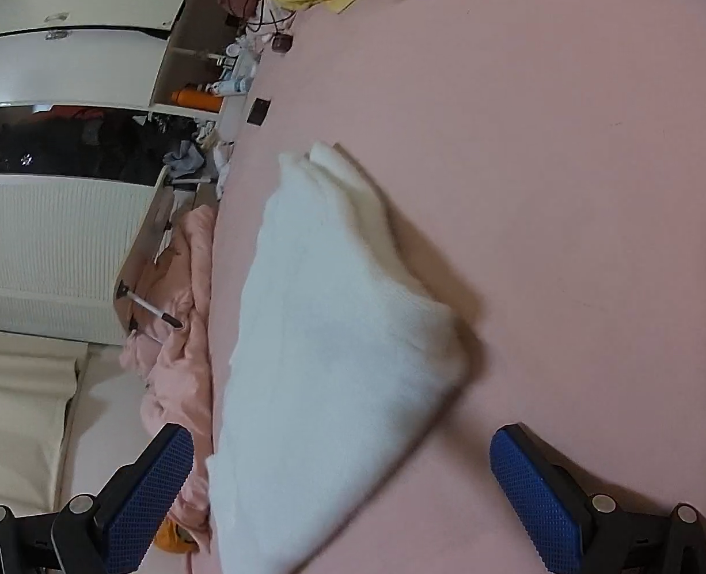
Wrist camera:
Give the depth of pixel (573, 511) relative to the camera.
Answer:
About 5.4 cm.
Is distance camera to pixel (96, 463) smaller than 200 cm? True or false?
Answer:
true
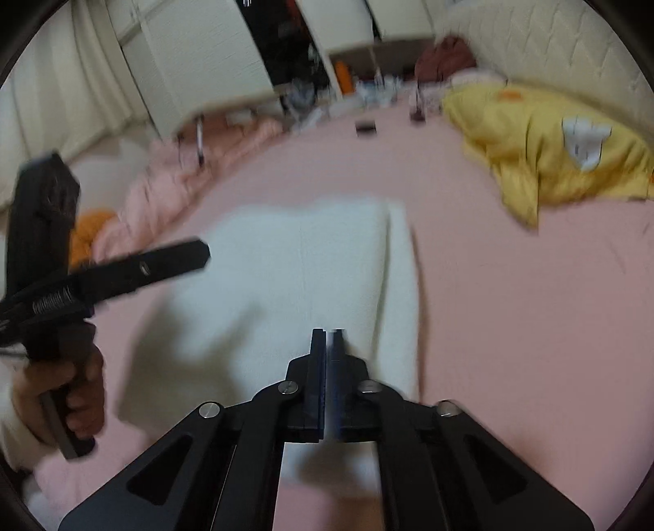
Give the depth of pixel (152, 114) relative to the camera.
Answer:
About 119.7 cm.
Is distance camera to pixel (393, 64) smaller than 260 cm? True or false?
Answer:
true
